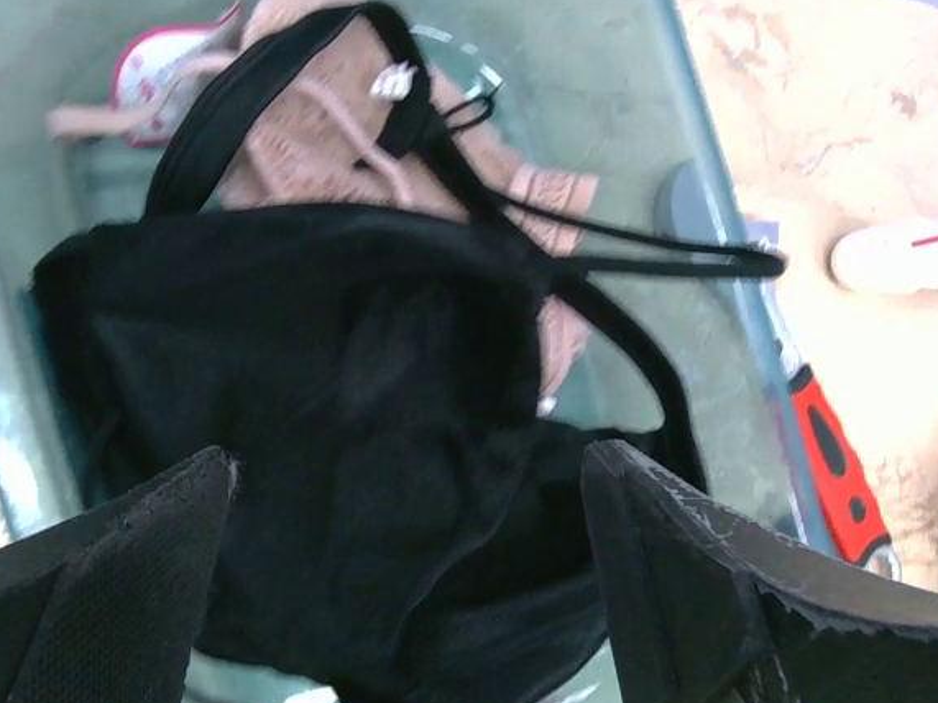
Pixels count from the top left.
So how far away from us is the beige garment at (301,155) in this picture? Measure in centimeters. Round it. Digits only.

22

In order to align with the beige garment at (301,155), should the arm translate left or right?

left

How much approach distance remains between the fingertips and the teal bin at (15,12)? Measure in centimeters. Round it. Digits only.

18

